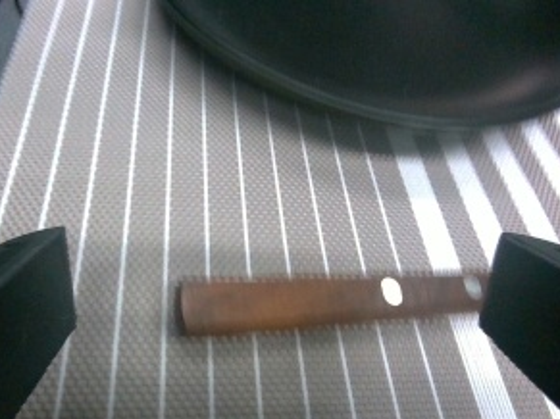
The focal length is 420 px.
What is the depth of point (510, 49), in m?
0.194
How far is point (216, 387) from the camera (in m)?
0.110
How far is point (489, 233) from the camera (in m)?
0.152
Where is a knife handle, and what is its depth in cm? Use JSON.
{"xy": [326, 300], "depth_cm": 11.5}
